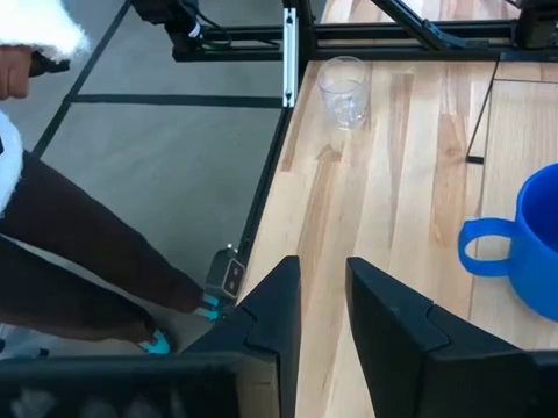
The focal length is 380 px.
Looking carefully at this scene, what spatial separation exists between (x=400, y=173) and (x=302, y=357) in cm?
28.3

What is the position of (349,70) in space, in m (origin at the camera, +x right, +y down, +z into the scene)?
(0.122, -0.240, 0.648)

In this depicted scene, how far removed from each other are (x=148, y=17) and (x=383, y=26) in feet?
1.37

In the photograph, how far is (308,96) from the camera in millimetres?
642

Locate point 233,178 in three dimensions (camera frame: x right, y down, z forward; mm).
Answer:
(-202, -137, 1693)

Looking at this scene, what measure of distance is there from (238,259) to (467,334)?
1.461ft

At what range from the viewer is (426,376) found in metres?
0.06

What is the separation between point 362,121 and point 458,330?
0.56m

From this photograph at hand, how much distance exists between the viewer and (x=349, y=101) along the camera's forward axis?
22.74 inches

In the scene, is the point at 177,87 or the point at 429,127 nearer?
the point at 429,127

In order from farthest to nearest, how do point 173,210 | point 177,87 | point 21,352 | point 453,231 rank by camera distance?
point 177,87, point 173,210, point 21,352, point 453,231

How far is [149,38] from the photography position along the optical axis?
2.33 metres

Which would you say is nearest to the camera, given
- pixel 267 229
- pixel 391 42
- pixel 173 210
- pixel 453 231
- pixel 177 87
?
pixel 453 231

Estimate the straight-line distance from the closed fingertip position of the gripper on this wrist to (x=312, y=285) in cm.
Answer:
38.5

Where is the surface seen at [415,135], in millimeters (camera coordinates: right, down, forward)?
(206, -111, 559)

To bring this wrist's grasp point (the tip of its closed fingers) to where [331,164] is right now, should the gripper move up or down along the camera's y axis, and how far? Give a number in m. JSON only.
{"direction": "up", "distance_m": 0.086}

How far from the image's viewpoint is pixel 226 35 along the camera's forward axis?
75.0cm

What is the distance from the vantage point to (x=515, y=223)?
23.1 cm

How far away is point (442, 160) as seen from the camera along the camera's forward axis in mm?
529

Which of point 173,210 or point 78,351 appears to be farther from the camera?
point 173,210

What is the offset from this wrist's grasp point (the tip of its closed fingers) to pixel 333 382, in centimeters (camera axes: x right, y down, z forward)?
(4.6, 17.8, 31.5)

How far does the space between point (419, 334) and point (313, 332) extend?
412 millimetres

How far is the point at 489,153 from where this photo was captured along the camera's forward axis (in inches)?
13.92

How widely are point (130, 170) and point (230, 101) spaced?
23.42 inches

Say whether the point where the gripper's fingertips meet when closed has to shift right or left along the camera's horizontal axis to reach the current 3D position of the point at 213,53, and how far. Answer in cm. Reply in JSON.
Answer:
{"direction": "left", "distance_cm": 14.4}

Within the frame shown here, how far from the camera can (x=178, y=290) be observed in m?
1.20

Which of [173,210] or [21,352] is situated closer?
[21,352]
